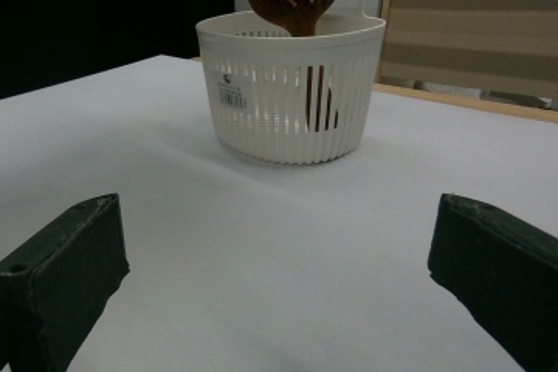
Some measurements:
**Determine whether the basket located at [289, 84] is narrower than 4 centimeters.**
no

